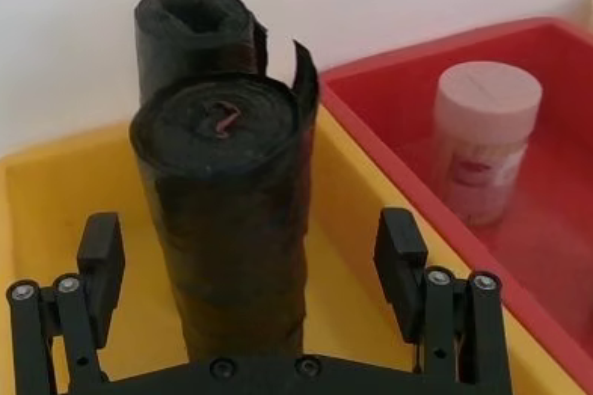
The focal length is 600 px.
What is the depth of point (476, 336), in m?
0.138
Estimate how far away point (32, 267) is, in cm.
29.1
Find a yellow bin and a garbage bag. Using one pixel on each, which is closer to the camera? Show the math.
Yellow bin: at (38, 208), depth ≈ 31.8 cm
Garbage bag: at (225, 225), depth ≈ 15.0 cm
Compare the depths: 15.0 < 31.8
Closer: garbage bag
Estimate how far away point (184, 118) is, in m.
0.157
